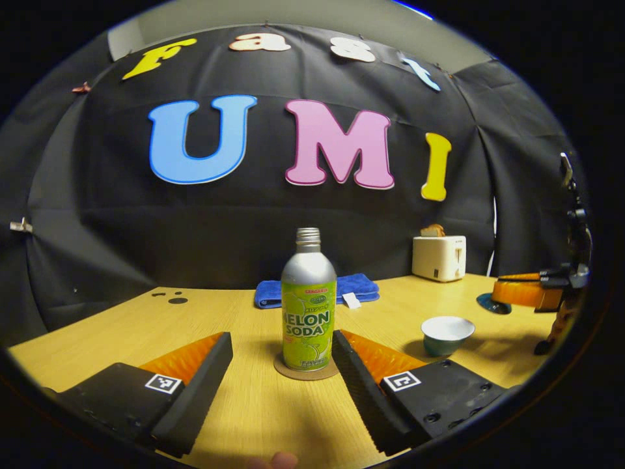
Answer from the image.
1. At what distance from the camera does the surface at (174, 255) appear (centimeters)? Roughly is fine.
51
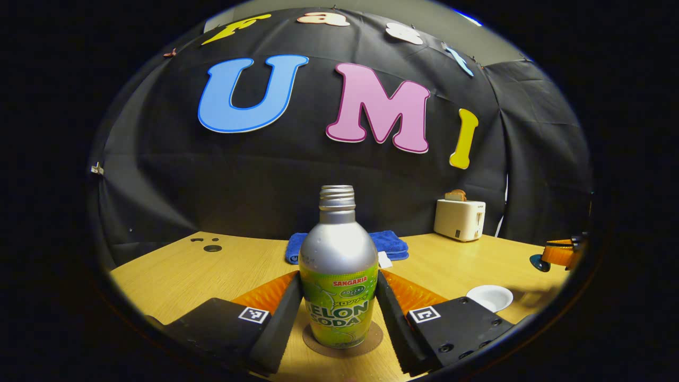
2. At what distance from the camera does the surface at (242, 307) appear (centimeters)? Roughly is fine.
6
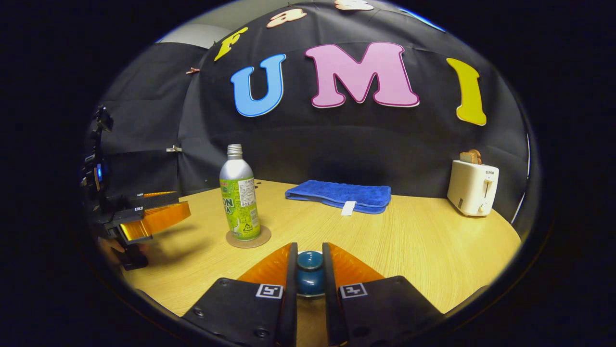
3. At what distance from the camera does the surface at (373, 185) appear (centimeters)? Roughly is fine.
56
